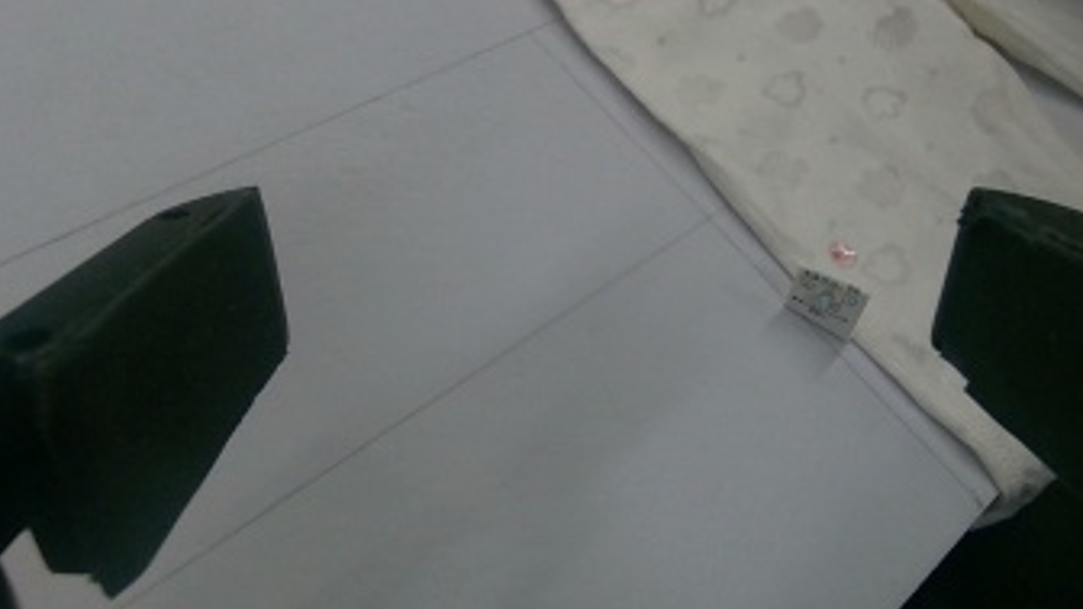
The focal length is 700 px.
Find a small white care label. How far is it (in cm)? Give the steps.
Location: (829, 298)
Edges: (794, 285), (857, 317)
Size in the image = √((857 − 794)² + (317 − 285)²) = 71 px
True size ≈ 1.8 cm
Depth = focal length × true size ÷ size in the image = 700 × 1.8 ÷ 71 = 17.7 cm
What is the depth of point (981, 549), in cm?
17.6
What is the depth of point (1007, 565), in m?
0.174
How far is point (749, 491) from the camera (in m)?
0.174
